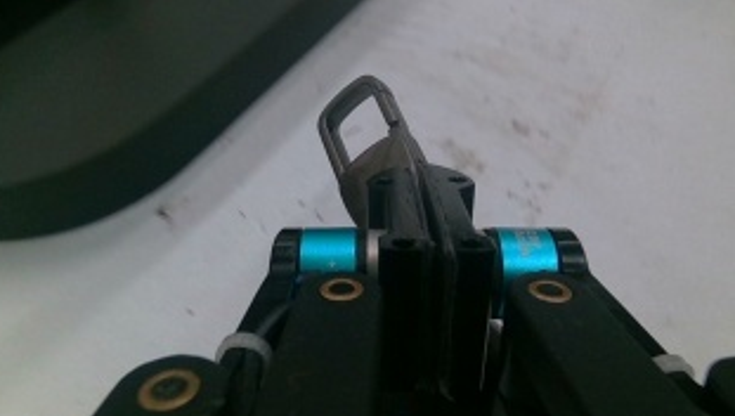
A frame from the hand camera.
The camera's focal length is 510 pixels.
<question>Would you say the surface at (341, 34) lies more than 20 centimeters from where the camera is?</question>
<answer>yes</answer>
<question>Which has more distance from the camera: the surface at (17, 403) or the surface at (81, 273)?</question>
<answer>Looks like the surface at (81, 273).</answer>
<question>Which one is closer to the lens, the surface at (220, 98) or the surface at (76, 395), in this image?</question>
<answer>I'd say the surface at (76, 395).</answer>
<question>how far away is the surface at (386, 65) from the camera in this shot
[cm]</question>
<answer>Roughly 23.9 centimeters.</answer>
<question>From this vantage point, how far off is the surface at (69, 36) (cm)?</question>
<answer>I'd say 25.5 centimeters.</answer>
